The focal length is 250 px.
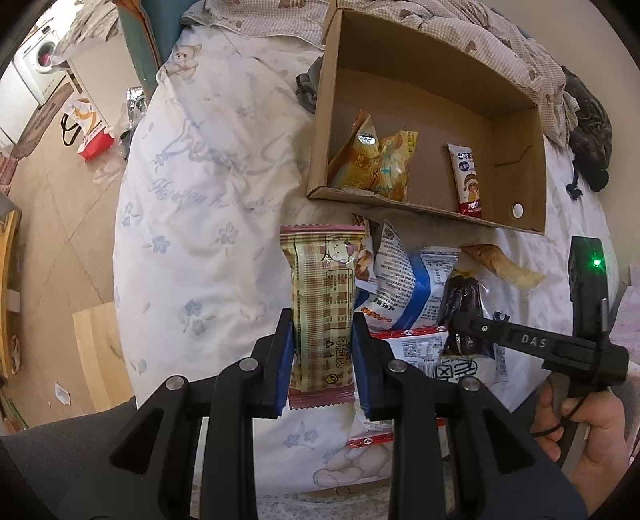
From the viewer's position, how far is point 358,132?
197 mm

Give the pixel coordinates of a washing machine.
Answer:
(42, 60)

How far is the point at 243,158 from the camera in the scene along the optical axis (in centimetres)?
25.1

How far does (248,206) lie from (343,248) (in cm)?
15.6

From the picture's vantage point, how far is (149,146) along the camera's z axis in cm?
23.9

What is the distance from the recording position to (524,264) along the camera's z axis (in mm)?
273

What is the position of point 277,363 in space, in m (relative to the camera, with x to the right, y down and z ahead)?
(-0.015, 0.037, 0.079)

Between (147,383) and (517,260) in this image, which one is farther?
(517,260)

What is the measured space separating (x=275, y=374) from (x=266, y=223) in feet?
0.56

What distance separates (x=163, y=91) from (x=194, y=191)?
0.23 metres

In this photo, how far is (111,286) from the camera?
581mm

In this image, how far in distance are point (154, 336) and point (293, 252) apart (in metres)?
0.18

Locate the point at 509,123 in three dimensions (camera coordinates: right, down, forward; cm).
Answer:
(27.7, -19.6, 24.3)

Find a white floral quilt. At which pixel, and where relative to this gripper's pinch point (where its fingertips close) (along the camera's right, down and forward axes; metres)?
(208, 200), offset (-0.114, -0.092, 0.097)

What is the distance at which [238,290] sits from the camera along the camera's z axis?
210 mm

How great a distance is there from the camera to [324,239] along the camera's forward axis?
4.26 inches

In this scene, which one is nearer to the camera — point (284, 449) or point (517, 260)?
point (284, 449)

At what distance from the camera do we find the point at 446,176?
275mm
